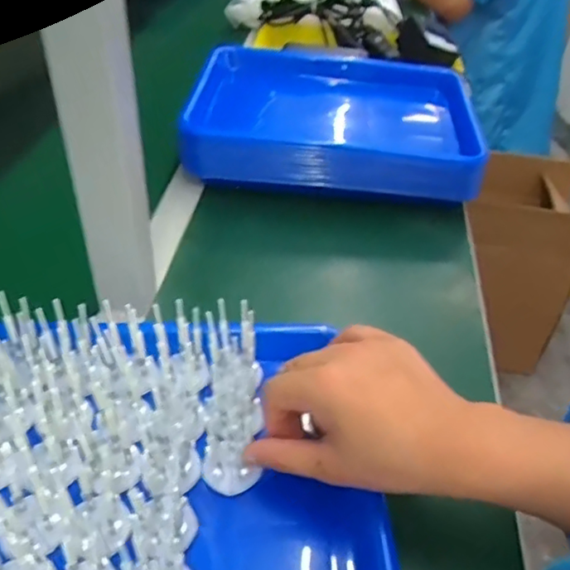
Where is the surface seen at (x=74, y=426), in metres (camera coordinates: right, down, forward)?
(-0.141, 0.095, 0.399)

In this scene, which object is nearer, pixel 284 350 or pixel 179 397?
pixel 179 397

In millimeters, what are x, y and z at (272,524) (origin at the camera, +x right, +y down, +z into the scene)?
(-8, 152, 377)

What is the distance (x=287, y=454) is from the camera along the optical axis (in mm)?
374

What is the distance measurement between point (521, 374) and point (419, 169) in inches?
34.06

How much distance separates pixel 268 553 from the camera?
1.197ft

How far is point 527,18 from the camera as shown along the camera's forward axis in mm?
1204

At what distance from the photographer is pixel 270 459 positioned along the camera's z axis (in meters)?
0.38

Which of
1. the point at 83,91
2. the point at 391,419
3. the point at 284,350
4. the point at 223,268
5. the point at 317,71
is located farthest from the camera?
the point at 317,71

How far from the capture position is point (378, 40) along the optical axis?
2.972ft

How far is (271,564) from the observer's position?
35.9 centimetres

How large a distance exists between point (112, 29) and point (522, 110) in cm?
120.1

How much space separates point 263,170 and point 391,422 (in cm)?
39.1

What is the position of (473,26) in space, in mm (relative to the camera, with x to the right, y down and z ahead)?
(387, -530, 1216)

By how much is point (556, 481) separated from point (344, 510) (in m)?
0.12

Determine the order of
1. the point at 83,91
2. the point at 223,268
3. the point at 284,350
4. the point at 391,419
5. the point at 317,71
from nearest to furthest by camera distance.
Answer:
the point at 391,419
the point at 83,91
the point at 284,350
the point at 223,268
the point at 317,71

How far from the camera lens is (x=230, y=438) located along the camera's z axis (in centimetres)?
40.7

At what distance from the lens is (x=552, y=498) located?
1.060 feet

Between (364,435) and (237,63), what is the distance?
1.890 ft

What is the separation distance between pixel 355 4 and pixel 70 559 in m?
0.90

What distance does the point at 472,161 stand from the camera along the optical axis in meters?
0.61

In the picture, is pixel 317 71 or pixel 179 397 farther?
pixel 317 71

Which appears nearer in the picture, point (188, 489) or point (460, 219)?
point (188, 489)
